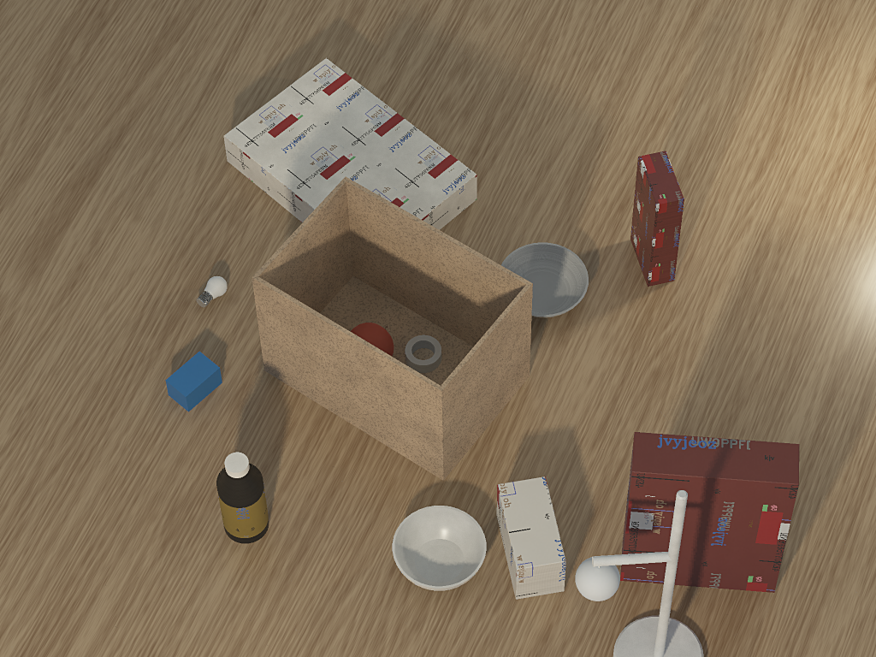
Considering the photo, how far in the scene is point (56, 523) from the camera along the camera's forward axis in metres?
3.105

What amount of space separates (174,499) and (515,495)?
0.456 metres

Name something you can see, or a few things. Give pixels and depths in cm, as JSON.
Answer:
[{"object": "block", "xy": [193, 381], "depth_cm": 318.1}, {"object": "box", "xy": [656, 218], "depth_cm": 317.2}]

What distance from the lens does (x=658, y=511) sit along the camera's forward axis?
289.0 cm

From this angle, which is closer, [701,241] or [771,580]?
[771,580]

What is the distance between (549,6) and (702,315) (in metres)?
0.600

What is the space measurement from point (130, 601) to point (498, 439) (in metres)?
0.531

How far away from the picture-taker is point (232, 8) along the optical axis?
11.811 ft

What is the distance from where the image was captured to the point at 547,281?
330.5cm

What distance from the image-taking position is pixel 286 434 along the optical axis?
3.177 meters

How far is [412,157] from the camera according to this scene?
335.9cm

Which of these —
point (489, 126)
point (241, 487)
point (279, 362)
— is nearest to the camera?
point (241, 487)

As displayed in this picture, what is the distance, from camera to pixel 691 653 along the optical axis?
2974mm

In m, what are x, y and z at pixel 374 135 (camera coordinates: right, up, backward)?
(-0.091, 0.275, -3.382)

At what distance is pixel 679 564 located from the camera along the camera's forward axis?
2.995 m

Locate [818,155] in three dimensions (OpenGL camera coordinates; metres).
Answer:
(0.549, 0.250, -3.429)

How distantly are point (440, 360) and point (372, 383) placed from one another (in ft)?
0.633

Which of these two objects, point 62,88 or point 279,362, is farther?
point 62,88
